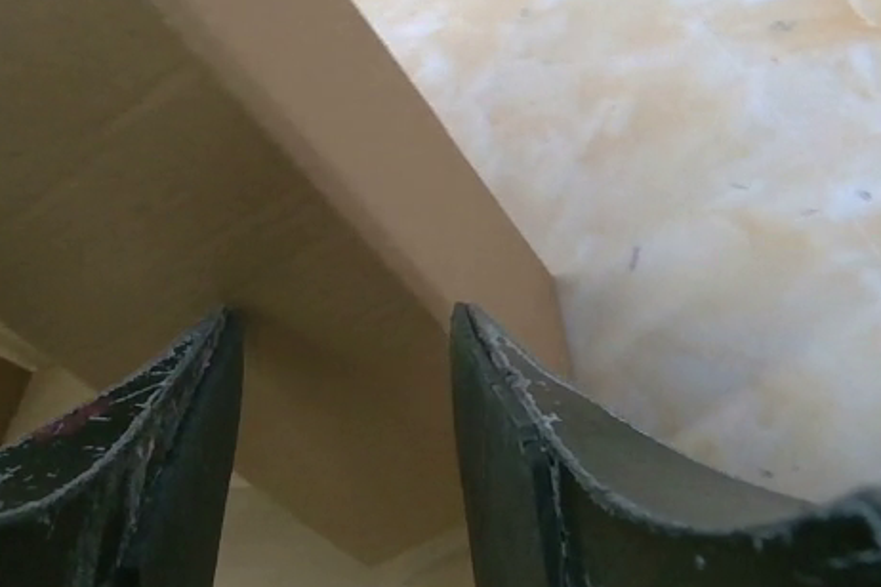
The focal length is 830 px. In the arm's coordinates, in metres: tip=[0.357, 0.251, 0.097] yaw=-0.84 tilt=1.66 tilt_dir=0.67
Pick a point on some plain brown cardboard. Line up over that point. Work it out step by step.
Plain brown cardboard: at (27, 23)
Where the gripper would land: (372, 347)
Gap right in the image: about -0.006 m
Gap up in the image: about 0.010 m
Image right, in the arm's axes = (cos(yaw), sin(yaw)) = (cos(-0.84), sin(-0.84)) = (0.667, -0.745)
Image up, in the arm's axes = (-sin(yaw), cos(yaw)) = (0.745, 0.667)
Move = gap right * image right + gap up * image up = -0.006 * (0.667, -0.745) + 0.010 * (0.745, 0.667) = (0.003, 0.011) m
Goal = tip + move = (0.357, 0.251) + (0.003, 0.011) = (0.360, 0.262) m
Length of the move = sqrt(0.003^2 + 0.011^2) = 0.011 m
Lined up already (within 0.02 m)? 0.011 < 0.02, so yes
